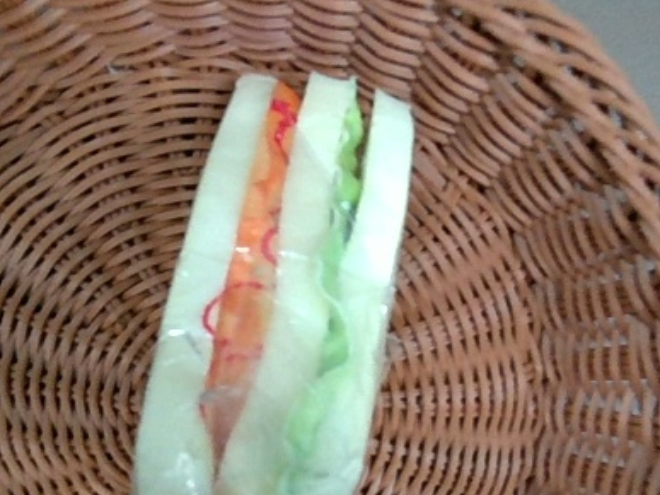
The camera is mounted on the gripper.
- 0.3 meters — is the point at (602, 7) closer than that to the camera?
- Yes
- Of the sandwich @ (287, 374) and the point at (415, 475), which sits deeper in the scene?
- The point at (415, 475)
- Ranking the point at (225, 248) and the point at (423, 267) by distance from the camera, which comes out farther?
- The point at (423, 267)
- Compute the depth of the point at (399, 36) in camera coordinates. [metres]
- 0.18 meters
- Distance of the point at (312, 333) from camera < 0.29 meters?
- Yes
